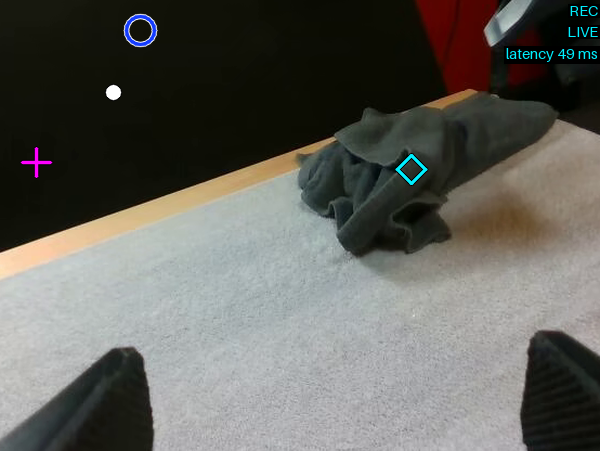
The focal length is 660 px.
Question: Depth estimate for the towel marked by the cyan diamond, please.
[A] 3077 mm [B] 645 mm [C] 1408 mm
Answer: B

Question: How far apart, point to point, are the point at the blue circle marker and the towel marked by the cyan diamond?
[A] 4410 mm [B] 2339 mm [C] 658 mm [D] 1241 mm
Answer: C

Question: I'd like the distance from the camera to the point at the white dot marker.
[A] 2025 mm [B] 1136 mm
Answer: B

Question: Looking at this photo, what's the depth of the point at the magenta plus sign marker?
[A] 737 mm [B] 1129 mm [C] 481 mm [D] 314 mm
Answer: B

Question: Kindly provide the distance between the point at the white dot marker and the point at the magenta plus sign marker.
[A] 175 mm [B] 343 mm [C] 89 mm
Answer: A

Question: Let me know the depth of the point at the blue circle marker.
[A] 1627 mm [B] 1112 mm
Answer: B

